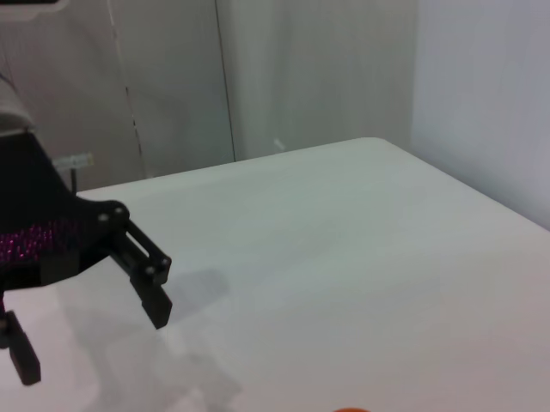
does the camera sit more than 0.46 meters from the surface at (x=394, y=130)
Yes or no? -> Yes
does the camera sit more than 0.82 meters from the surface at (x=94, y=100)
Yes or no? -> Yes
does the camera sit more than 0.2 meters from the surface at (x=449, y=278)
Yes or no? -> Yes
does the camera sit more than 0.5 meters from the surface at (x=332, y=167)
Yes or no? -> Yes
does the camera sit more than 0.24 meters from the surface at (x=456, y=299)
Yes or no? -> Yes
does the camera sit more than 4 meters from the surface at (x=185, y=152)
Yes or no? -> No
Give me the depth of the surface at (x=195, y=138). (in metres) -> 2.248
